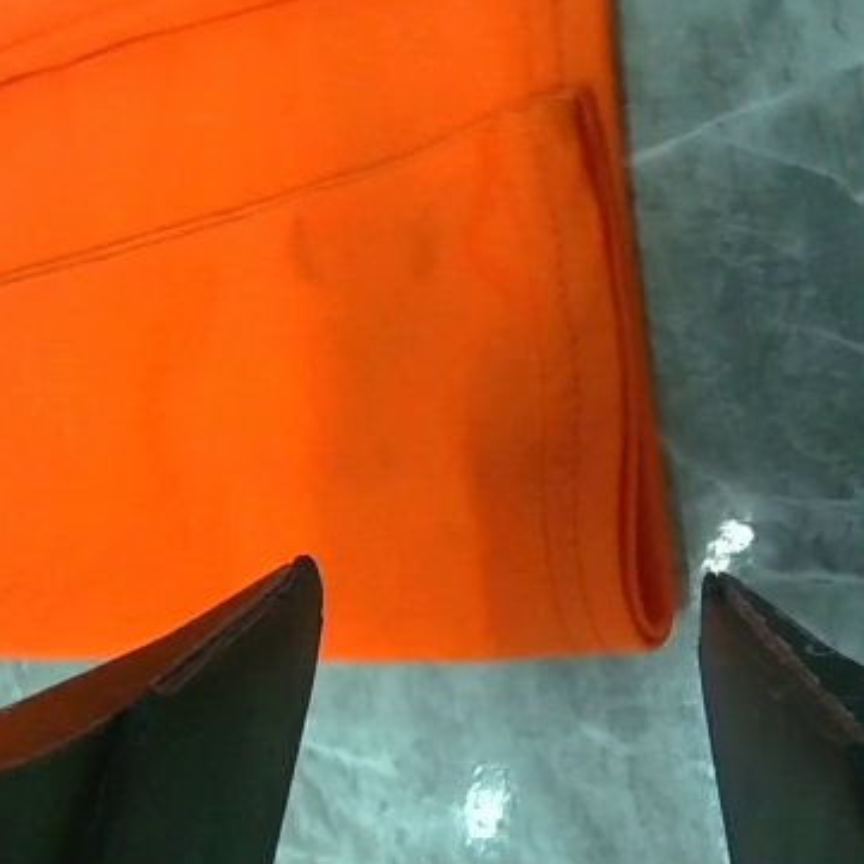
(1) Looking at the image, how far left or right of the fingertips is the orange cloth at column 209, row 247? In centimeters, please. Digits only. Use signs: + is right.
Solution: -7.1
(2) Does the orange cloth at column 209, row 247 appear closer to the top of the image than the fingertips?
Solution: yes
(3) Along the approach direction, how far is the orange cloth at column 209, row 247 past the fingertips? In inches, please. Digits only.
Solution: 3.6
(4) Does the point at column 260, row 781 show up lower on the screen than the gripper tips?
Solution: yes
